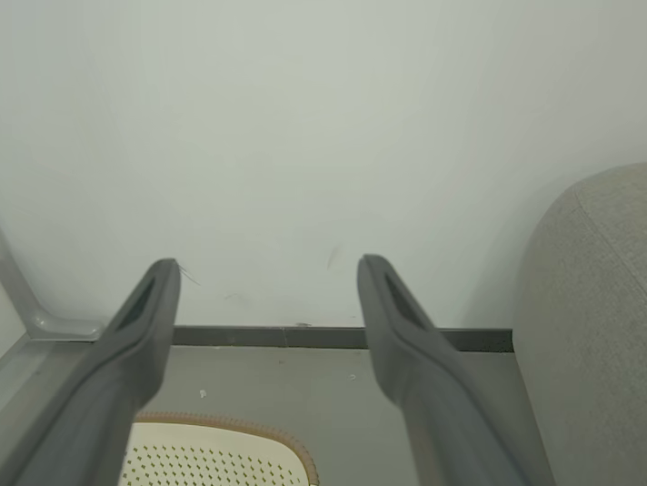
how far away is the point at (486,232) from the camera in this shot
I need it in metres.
approx. 0.615 meters
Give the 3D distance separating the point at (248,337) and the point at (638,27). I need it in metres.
approx. 0.638 meters
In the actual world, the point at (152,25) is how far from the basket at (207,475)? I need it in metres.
approx. 0.544 meters
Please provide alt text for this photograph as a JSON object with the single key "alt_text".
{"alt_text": "Two grey gripper fingers extend toward a plain wall with a dark baseboard above a grey floor."}
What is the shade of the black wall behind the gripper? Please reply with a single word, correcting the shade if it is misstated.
White
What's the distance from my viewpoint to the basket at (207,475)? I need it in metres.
approx. 0.523 meters
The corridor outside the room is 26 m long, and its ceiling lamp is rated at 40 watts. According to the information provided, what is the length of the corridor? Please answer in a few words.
26 m
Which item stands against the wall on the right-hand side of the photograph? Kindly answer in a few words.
A rounded grey upholstered object
